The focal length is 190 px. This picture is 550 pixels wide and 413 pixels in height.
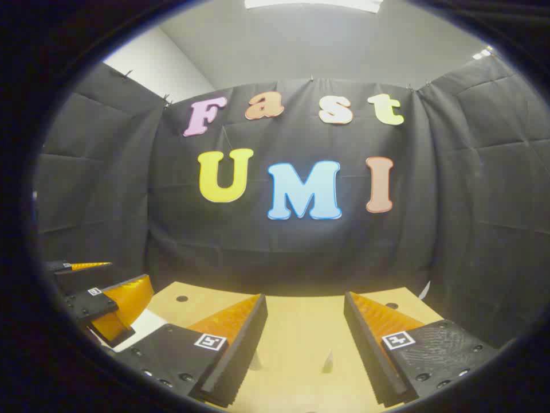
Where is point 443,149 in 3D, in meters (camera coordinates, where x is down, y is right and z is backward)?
(-0.458, 1.107, -0.796)

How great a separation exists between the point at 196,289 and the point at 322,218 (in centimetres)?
73.3

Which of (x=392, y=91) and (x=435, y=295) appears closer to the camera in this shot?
(x=435, y=295)

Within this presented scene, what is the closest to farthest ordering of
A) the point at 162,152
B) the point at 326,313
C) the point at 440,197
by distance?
the point at 326,313 → the point at 440,197 → the point at 162,152

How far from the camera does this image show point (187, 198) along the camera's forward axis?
3.443ft

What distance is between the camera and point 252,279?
89.3cm

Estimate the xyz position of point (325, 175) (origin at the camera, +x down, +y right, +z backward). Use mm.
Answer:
(-188, 267, -943)

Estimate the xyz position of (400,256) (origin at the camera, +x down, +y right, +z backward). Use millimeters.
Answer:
(314, 671, -801)

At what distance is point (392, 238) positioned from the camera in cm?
83.4

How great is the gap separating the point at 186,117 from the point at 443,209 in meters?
1.857

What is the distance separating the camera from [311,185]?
3.083 feet

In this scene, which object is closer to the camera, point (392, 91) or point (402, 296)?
point (402, 296)

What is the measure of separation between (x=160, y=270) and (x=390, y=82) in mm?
3012

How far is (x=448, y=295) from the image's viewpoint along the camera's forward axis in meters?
0.552

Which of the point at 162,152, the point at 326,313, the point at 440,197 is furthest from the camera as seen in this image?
the point at 162,152

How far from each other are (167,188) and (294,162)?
82.0 centimetres

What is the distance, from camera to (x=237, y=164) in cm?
103.4

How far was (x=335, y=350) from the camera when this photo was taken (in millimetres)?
345

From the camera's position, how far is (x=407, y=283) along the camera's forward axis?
30.25 inches

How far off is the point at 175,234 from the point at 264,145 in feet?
2.694

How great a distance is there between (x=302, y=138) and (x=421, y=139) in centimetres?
87.9

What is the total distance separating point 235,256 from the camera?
3.053ft

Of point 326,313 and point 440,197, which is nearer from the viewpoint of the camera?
point 326,313
